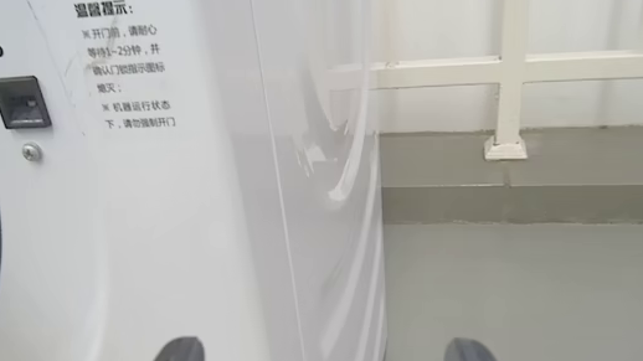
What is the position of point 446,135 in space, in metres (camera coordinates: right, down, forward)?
(0.215, -0.074, 1.088)

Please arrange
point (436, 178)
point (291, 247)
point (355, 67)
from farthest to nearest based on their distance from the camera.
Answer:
point (436, 178)
point (355, 67)
point (291, 247)

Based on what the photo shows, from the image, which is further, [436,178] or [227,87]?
[436,178]

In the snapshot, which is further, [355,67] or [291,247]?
[355,67]

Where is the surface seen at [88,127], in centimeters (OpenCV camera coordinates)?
(-8.8, -2.0, 23.1)

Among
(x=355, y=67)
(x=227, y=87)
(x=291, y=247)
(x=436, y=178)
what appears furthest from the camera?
(x=436, y=178)

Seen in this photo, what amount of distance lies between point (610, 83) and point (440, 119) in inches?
10.89

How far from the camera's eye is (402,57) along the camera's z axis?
0.991 metres

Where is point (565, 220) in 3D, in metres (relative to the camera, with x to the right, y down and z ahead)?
(0.375, 0.063, 0.954)

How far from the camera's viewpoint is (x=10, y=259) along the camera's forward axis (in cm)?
29.6

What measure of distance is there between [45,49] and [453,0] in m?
0.792

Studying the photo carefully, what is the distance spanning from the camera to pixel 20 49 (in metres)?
0.242

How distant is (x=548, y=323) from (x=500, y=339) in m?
0.071

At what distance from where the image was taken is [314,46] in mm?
343

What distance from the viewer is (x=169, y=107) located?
222 mm

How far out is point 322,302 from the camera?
36.8 cm

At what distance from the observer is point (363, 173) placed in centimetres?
50.8

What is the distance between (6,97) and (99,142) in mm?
53

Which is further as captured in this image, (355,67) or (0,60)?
(355,67)

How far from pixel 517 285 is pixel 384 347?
0.243 metres

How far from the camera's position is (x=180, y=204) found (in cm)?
23.8

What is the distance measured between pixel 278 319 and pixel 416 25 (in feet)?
2.505

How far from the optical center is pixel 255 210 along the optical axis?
0.251 metres
